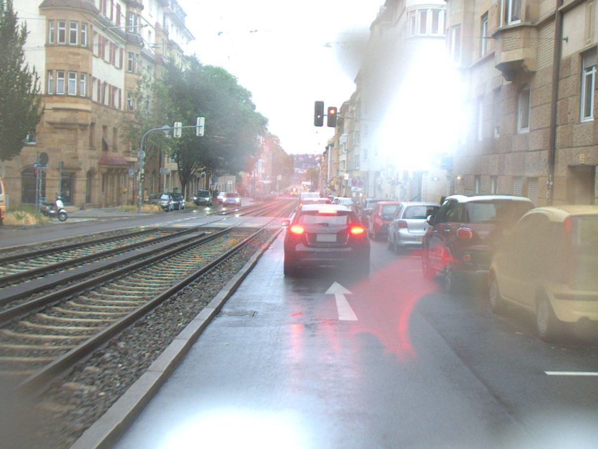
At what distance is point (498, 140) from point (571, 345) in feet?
70.9

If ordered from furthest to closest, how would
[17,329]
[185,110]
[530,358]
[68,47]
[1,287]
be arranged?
[185,110], [68,47], [1,287], [17,329], [530,358]

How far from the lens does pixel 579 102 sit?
68.7 feet

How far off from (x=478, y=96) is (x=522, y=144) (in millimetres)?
7660

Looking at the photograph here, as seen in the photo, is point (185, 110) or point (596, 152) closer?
point (596, 152)

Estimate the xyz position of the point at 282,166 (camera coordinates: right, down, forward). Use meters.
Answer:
(-0.32, -1.10, 15.80)

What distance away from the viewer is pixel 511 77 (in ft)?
89.7

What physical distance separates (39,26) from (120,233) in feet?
97.6

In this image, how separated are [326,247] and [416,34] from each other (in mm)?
42176

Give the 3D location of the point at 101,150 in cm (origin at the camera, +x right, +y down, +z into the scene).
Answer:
(-1506, -536, 6175)

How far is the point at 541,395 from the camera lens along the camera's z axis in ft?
29.0

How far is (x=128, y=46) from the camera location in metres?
68.5

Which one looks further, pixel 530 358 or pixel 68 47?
pixel 68 47

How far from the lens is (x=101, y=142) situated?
6163 centimetres

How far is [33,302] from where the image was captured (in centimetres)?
1197

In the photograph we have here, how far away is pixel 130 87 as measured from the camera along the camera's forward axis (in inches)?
2718

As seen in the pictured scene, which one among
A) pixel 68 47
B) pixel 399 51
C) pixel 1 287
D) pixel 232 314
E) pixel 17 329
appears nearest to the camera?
pixel 17 329

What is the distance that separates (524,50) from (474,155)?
956 centimetres

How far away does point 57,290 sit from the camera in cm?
1323

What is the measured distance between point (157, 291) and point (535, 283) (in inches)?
273

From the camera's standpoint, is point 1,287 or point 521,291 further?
point 1,287

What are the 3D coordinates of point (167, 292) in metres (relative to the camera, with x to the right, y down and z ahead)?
(-2.24, 1.11, 13.83)

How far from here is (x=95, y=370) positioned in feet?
24.3
